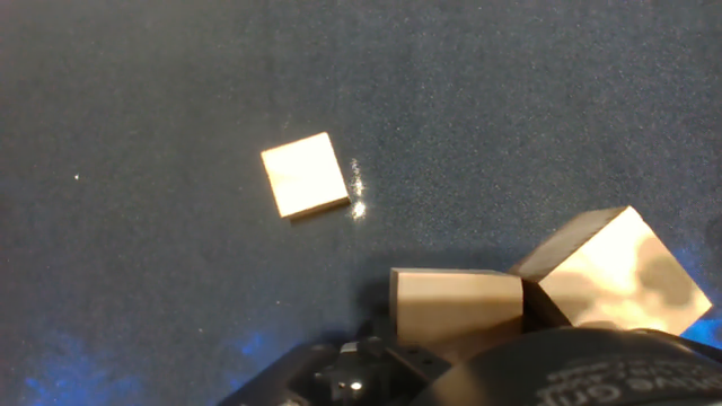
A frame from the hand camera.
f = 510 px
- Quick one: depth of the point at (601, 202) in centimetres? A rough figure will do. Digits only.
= 25
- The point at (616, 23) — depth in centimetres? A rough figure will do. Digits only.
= 26
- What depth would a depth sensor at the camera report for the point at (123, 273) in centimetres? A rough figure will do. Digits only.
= 24
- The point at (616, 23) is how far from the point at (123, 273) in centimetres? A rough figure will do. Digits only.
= 27
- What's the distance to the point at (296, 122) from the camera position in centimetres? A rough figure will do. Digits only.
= 25
